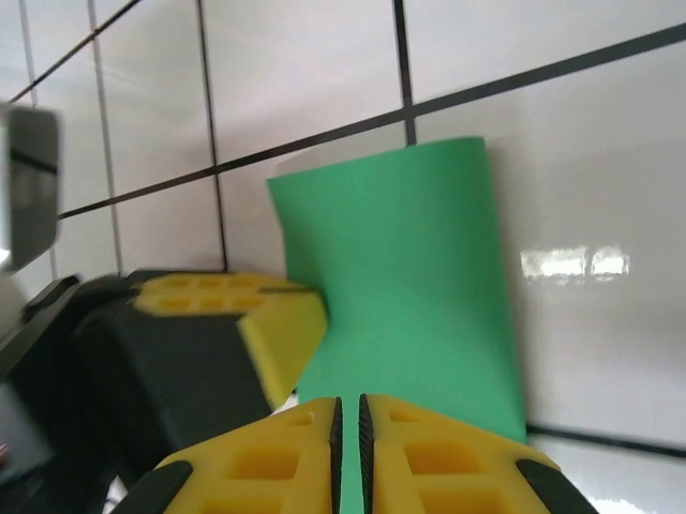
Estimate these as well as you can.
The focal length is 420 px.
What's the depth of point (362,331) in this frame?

Maybe 15.1 cm.

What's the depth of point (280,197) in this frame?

Maybe 17.1 cm.

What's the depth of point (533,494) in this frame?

Maybe 5.4 cm.

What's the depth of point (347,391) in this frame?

Maybe 16.0 cm.

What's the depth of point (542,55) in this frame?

Maybe 11.3 cm.

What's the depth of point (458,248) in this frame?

Maybe 12.3 cm.

